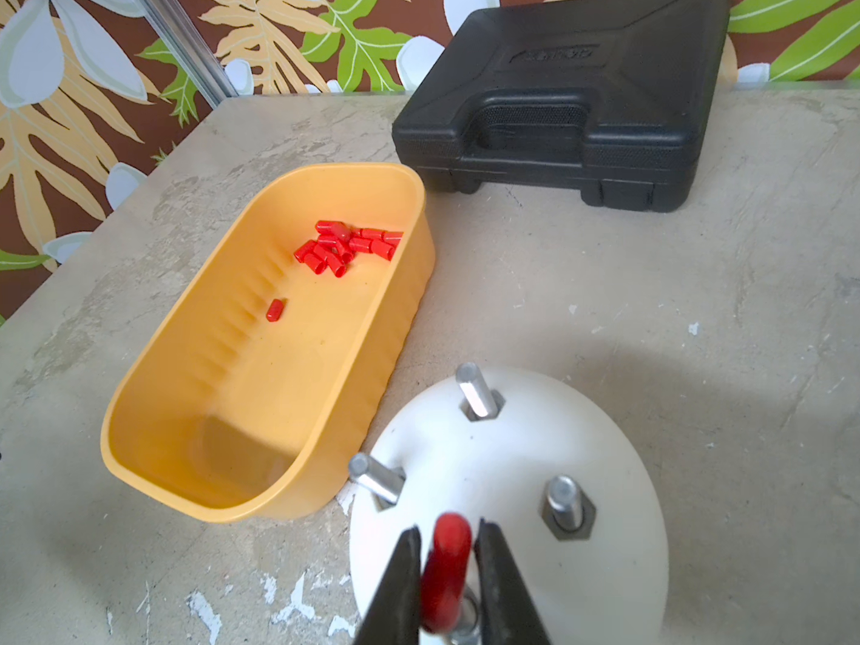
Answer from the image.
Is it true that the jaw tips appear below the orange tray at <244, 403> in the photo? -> Yes.
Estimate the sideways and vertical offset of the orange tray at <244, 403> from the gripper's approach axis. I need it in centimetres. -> Move 16 cm to the left and 11 cm down.
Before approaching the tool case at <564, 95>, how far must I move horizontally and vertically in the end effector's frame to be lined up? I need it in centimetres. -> To center the tool case at <564, 95> on the tool axis, the gripper moves 8 cm to the right and 9 cm up.
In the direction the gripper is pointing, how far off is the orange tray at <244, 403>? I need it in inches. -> Approximately 7 in.
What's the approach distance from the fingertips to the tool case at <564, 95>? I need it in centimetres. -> I'd say 27 cm.
